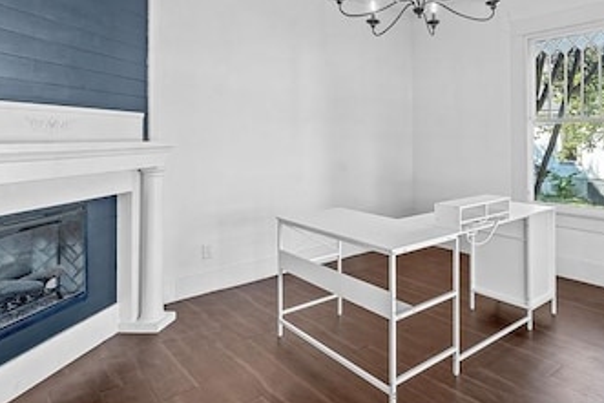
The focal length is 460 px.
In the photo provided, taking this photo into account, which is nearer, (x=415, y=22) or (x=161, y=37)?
(x=161, y=37)

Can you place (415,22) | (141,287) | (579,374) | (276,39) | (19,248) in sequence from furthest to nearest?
(415,22)
(276,39)
(141,287)
(19,248)
(579,374)

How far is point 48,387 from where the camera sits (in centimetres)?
281

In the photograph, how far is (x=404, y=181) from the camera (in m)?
5.18

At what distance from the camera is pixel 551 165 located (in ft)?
12.5

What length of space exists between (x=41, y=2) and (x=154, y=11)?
958 mm

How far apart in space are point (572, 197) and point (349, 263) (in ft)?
7.10

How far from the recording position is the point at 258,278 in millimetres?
4261

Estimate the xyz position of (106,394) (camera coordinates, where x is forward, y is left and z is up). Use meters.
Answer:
(2.67, 0.90, -0.92)

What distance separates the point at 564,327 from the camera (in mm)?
2850

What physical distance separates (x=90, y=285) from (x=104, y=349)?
0.39m

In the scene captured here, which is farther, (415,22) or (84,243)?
(415,22)

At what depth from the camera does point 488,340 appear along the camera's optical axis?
267 centimetres

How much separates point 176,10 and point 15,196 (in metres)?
1.78

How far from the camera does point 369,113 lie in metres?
4.83

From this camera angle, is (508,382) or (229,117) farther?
(229,117)

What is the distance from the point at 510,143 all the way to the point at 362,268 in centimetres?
184

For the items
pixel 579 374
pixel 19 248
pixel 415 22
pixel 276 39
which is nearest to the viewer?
pixel 579 374

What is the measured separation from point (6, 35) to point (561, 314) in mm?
3632

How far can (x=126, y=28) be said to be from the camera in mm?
3302

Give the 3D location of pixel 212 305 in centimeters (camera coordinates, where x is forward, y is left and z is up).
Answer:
(375, 59, -73)

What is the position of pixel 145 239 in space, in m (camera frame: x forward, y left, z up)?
(3.38, 0.97, -0.22)

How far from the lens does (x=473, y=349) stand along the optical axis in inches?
100
